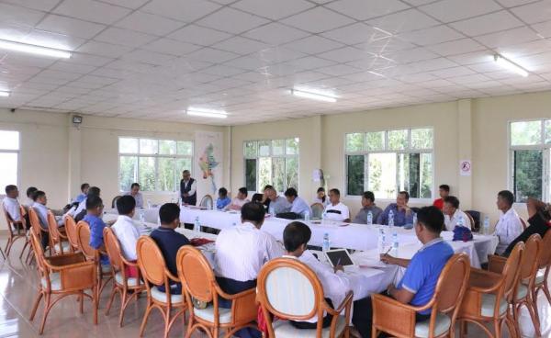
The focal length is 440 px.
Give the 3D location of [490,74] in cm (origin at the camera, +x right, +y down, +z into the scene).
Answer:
(323, -141, 652)

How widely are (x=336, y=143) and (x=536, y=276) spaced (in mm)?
7142

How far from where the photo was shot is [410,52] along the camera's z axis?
5336 millimetres

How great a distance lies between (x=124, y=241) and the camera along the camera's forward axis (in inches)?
152

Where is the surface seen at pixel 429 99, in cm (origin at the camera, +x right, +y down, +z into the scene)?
(306, -138, 866)

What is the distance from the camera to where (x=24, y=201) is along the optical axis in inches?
400

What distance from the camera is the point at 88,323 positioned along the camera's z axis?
3965 millimetres

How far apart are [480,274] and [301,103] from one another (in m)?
6.24

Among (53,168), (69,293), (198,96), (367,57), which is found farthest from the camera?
(53,168)

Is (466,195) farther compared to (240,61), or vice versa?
(466,195)

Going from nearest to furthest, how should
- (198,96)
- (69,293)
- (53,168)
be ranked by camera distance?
1. (69,293)
2. (198,96)
3. (53,168)

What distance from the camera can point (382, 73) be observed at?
21.2 feet

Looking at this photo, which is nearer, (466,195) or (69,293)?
(69,293)

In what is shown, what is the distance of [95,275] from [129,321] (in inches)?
21.1

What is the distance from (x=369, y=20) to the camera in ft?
13.9

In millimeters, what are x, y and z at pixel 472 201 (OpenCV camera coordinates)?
(3838, 635, 8484)

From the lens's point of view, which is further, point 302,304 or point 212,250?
point 212,250

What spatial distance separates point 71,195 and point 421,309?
1013cm

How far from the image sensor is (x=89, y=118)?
11.0m

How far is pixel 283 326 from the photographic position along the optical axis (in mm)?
2602

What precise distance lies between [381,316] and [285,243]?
774mm

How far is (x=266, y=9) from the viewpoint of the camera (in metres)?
3.96

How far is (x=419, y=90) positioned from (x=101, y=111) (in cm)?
725
